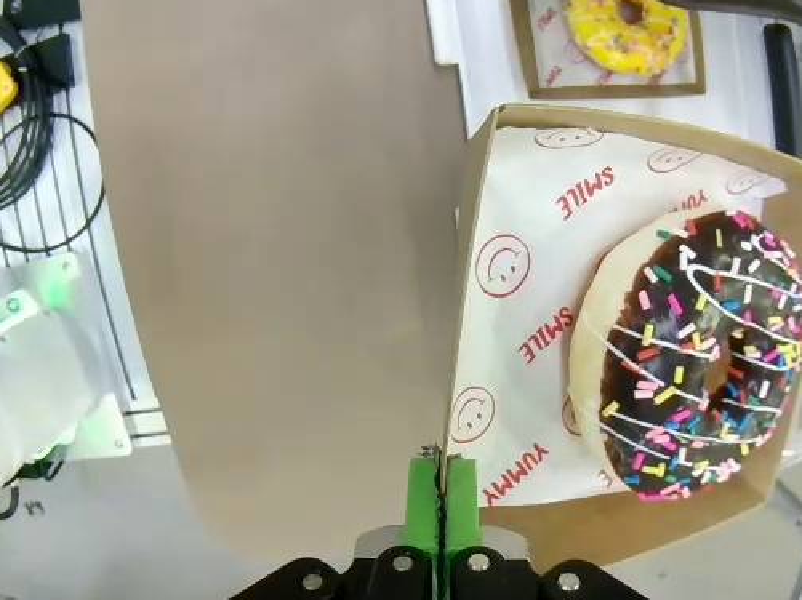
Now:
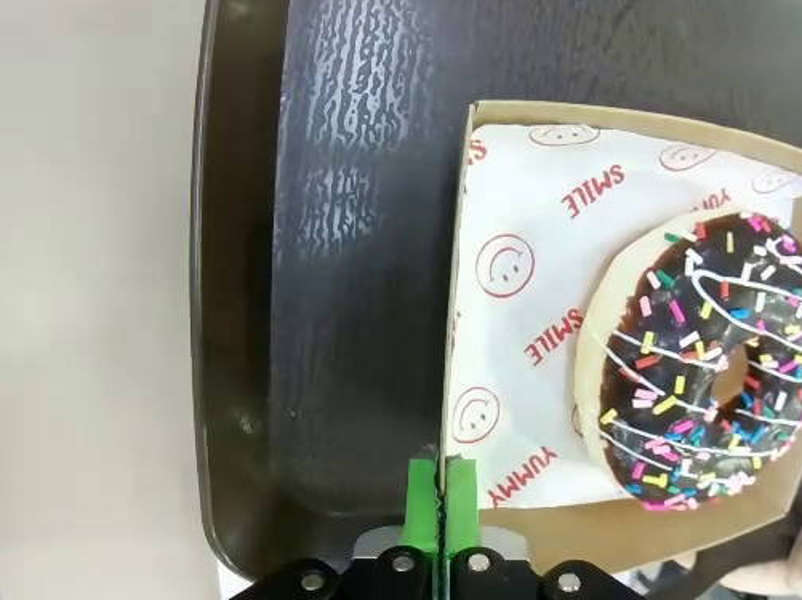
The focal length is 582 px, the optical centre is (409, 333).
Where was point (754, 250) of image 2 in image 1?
moved
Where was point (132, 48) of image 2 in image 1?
out of view
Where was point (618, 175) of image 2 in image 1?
moved
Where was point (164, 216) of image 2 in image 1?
out of view
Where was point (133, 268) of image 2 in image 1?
[343, 17]
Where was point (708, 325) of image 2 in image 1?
moved
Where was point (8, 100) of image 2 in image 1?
out of view
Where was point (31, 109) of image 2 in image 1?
out of view
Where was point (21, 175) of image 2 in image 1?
out of view
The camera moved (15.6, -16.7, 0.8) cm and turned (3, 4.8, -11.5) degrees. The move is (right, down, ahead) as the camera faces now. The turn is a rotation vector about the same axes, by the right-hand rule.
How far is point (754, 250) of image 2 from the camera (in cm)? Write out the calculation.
Same point in image 1: it moved, so can't triangulate
Estimated depth: about 15.4 cm
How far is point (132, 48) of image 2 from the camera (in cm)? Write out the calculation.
Same point in image 1: out of view, so can't triangulate
Estimated depth: about 32.4 cm
